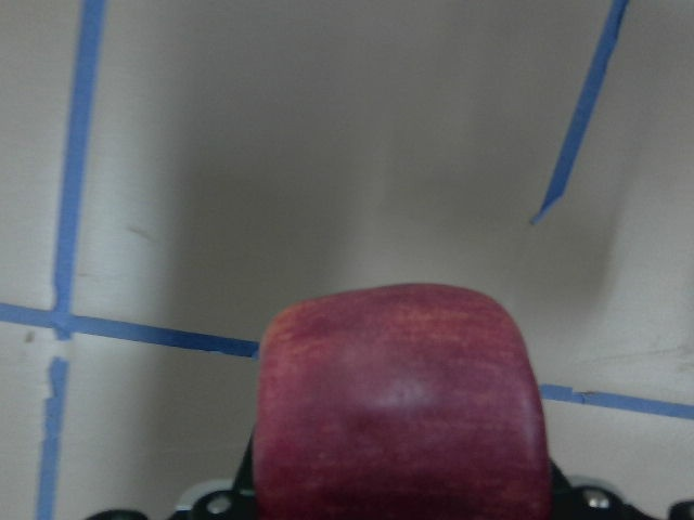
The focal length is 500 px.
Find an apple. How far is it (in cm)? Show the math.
Position in the image: (401, 411)
Opposite edges: (258, 401), (539, 401)
Span in the image = 539 − 258 = 281 px
Real span ≈ 7.3 cm
Depth = focal length × real span ÷ span in the image = 500 × 7.3 ÷ 281 = 13.0 cm
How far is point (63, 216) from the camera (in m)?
0.249
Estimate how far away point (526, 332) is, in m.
0.296
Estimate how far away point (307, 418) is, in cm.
12.5
